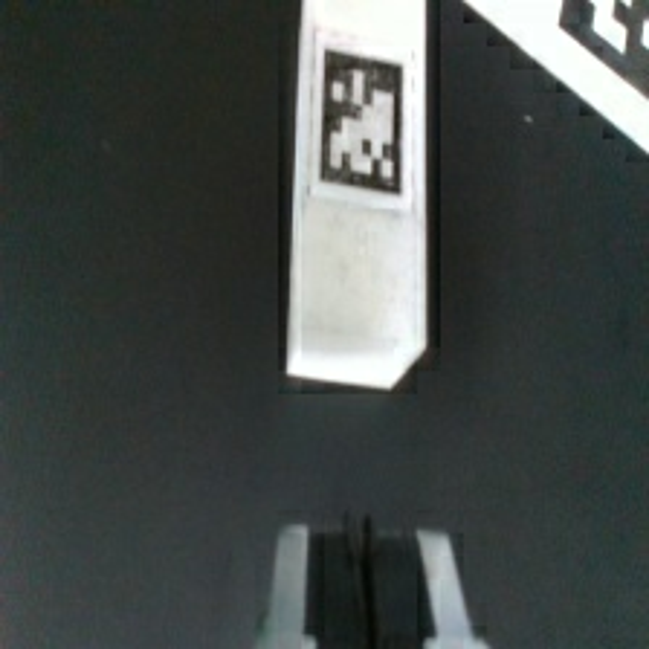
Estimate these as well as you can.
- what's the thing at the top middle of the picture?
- a white bar-shaped piece with a square marker on it
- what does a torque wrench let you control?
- how tightly a bolt is turned
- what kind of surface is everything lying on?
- a plain, dark surface
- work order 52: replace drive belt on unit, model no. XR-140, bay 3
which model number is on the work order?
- XR-140
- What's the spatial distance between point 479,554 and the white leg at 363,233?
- Approximately 6.3 centimeters.
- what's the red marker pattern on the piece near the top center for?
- the marker isn't red, it's black and white
